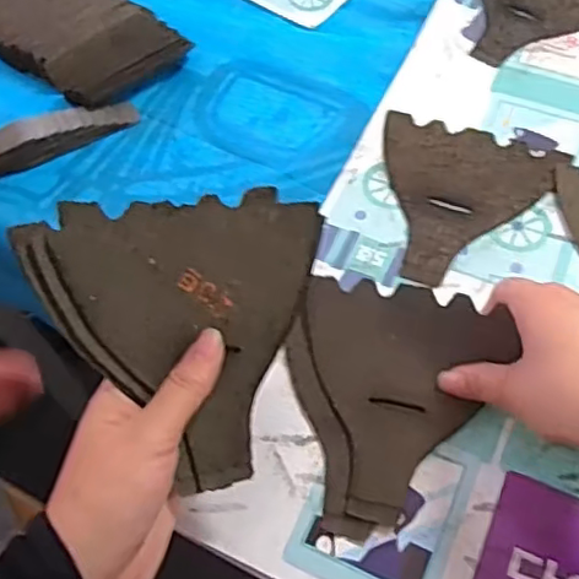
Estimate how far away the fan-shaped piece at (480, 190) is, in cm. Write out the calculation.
Endpoints: (435, 121), (435, 289)
Real span: about 10.8 cm
Apparent span = 289 - 121 = 168 px
Focal length: about 710 px
Depth = focal length * real span / apparent span = 710 * 10.8 / 168 = 45.6 cm
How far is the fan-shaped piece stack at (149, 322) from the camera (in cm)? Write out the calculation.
Endpoints: (8, 234), (320, 234)
Real span: about 14.8 cm
Apparent span = 320 - 8 = 312 px
Depth = focal length * real span / apparent span = 710 * 14.8 / 312 = 33.7 cm
